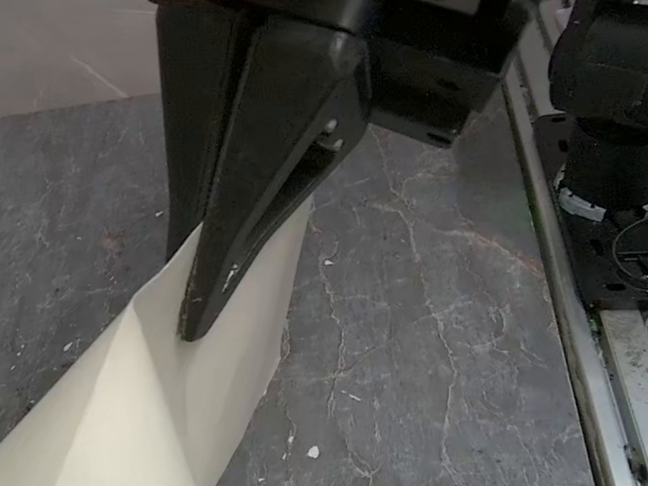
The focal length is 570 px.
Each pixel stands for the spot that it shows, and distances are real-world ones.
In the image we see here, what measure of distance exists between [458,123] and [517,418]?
0.25 m

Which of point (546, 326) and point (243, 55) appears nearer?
point (243, 55)

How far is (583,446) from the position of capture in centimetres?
35.3

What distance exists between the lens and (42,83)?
775mm

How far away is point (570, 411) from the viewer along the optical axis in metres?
0.37

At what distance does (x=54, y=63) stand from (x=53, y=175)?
0.22 meters

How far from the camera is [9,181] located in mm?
629

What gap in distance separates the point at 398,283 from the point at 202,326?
0.32m

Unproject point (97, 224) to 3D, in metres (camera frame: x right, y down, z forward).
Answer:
(-0.233, -0.018, 0.546)

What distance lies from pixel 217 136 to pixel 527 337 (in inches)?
12.75

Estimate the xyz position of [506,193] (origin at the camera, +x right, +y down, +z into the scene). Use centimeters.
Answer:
(13.8, -3.5, 50.5)

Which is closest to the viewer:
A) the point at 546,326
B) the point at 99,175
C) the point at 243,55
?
the point at 243,55

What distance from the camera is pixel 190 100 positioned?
132mm

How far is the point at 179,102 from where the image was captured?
132mm

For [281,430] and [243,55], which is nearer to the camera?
[243,55]

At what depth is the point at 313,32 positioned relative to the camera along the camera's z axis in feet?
0.39

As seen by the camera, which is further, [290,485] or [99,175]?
[99,175]

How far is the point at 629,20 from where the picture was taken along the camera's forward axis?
14.71 inches

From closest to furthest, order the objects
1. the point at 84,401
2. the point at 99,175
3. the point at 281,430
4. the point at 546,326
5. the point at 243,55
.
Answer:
the point at 84,401, the point at 243,55, the point at 281,430, the point at 546,326, the point at 99,175

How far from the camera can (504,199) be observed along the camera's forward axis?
50.1 centimetres

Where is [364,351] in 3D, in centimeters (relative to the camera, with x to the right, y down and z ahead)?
(2.4, 7.2, 41.0)

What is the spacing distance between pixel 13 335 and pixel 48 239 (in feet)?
0.39

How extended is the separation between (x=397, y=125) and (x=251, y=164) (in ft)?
0.19
